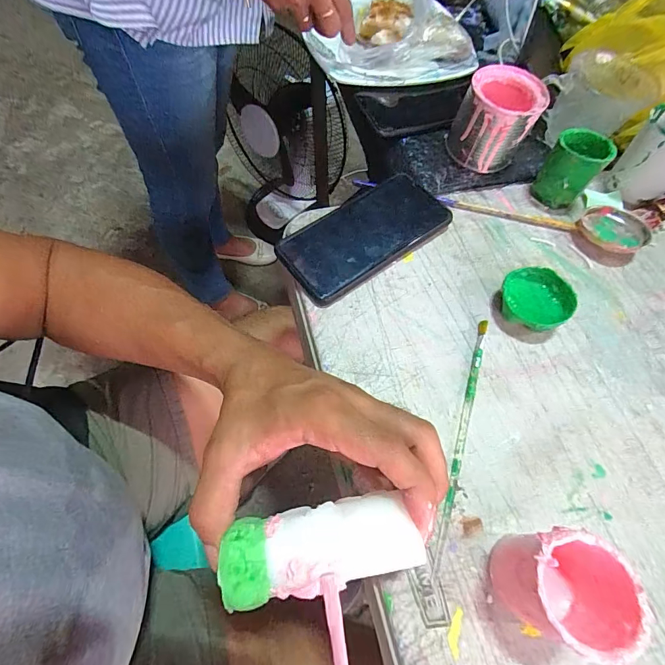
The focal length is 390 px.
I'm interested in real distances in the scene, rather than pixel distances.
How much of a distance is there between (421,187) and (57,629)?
44.4 cm

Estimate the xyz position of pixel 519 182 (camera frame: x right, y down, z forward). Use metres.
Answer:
(0.202, -0.165, 0.415)

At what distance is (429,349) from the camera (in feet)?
1.053

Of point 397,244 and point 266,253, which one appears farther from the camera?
point 266,253

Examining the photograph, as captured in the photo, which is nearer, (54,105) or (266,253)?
(266,253)

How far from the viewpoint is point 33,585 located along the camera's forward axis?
0.795ft

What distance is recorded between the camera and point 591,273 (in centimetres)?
36.8

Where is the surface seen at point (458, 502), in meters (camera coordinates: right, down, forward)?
(0.083, 0.111, 0.275)

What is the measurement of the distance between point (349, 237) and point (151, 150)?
1.628 feet

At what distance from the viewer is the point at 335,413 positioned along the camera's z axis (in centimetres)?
21.7

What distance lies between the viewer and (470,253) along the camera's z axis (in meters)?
0.367

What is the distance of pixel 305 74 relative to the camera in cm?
77.3

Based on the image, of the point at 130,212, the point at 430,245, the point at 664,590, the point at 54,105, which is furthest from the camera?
the point at 54,105

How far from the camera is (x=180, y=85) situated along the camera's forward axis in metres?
0.513

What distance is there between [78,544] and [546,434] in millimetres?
351

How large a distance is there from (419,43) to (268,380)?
427 mm

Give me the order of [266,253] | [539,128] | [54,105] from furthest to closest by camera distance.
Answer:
1. [54,105]
2. [266,253]
3. [539,128]

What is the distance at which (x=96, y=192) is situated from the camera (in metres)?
1.387

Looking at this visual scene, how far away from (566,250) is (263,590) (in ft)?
1.237

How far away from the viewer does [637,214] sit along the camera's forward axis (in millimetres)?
390

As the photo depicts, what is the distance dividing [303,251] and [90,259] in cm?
19.3

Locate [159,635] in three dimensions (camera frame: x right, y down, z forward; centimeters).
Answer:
(-18.0, 30.8, 41.9)

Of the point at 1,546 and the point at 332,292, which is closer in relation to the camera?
the point at 1,546
